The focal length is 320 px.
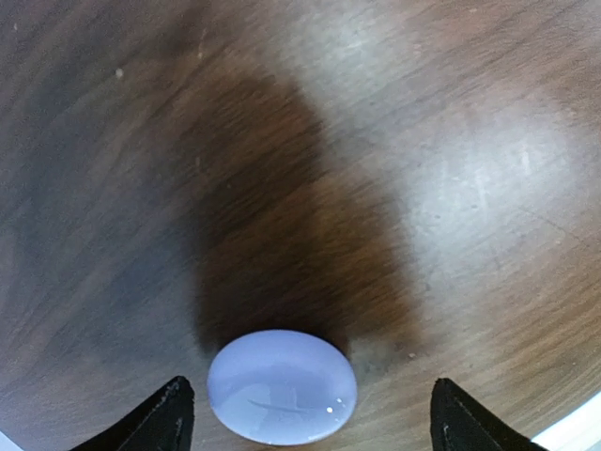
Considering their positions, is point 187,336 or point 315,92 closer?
point 315,92

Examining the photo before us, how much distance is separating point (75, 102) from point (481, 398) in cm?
19.5

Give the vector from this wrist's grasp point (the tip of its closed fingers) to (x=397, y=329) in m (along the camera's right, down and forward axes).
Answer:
(0.029, -0.021, 0.007)

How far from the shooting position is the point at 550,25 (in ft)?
0.200

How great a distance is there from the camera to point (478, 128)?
0.245 feet

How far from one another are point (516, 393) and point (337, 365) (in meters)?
0.112

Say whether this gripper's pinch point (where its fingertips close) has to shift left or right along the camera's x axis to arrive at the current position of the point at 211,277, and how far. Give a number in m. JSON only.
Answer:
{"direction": "left", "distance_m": 0.030}

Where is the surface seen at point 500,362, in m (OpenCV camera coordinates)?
(0.082, 0.055, 0.111)

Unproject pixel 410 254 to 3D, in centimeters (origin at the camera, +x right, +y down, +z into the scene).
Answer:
(3.0, 0.6, 8.9)

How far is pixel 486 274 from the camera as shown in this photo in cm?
9.3

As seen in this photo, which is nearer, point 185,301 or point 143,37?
point 143,37

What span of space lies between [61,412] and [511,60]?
259 mm

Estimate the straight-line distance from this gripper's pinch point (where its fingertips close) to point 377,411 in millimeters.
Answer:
44

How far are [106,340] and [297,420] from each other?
78 millimetres

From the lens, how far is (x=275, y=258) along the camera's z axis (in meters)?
0.088

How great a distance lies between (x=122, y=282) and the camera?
0.297 ft

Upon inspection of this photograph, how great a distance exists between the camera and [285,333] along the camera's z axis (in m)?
0.089

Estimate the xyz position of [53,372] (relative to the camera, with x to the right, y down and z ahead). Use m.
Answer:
(-0.127, 0.068, 0.111)

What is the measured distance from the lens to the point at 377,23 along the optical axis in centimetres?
6.4

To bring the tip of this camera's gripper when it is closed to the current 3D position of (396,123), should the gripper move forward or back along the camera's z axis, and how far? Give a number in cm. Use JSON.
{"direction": "back", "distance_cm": 1.9}

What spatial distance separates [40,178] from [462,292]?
14.4 centimetres

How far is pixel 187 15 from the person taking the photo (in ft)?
0.202

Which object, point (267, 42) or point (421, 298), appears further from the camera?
point (421, 298)

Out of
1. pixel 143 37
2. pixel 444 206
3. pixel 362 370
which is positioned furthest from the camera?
pixel 362 370

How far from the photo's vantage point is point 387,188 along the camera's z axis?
3.19 inches

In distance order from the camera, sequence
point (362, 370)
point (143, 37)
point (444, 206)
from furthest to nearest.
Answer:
point (362, 370)
point (444, 206)
point (143, 37)
